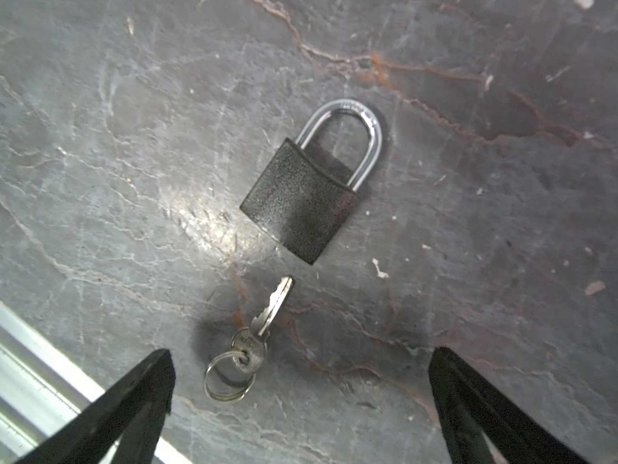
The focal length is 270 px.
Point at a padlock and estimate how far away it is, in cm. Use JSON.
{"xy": [300, 204], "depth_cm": 8.8}
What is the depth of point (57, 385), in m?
0.122
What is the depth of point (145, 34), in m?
0.098
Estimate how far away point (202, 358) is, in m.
0.111
